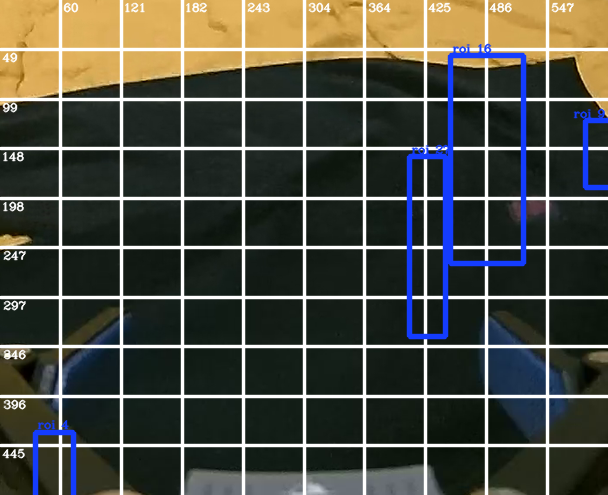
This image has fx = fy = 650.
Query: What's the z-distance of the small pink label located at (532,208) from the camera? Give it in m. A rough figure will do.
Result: 0.40
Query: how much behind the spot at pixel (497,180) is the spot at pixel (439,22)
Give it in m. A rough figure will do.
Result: 0.20
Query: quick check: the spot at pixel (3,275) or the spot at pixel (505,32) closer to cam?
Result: spot at pixel (3,275)
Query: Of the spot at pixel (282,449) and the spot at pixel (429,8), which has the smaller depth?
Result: spot at pixel (282,449)
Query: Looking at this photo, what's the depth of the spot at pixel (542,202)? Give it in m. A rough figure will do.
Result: 0.40
